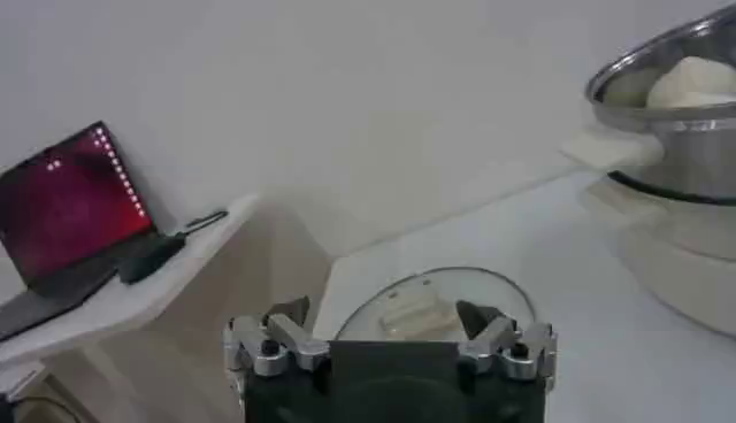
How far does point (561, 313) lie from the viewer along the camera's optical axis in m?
0.435

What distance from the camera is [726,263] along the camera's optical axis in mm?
283

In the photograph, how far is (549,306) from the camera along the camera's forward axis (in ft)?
1.481

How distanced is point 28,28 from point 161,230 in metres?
0.459

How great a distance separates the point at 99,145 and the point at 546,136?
89.1 cm

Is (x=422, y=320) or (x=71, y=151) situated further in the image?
(x=71, y=151)

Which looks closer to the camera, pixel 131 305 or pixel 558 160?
pixel 131 305

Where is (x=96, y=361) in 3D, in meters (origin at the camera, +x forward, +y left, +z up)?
(1.068, 0.765, -0.424)

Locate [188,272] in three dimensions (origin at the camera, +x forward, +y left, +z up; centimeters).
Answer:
(51.1, 24.0, -8.2)

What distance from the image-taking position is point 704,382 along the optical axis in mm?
311

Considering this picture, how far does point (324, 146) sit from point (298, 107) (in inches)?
3.47

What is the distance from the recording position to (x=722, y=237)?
0.272 m

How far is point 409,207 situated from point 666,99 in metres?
0.453

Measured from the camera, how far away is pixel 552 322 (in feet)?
1.413

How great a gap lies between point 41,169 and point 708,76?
3.753 ft

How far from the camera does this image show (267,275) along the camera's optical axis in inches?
34.99

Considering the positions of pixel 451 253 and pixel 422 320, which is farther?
pixel 451 253

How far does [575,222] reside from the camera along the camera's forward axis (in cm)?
56.3

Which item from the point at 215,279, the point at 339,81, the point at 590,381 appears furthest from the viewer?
the point at 215,279

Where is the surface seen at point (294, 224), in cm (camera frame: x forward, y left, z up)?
(82.4, 15.3, -2.7)

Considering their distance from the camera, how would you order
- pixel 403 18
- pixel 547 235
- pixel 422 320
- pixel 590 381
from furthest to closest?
pixel 403 18 → pixel 547 235 → pixel 422 320 → pixel 590 381

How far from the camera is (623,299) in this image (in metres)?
0.411

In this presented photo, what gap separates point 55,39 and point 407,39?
681 millimetres
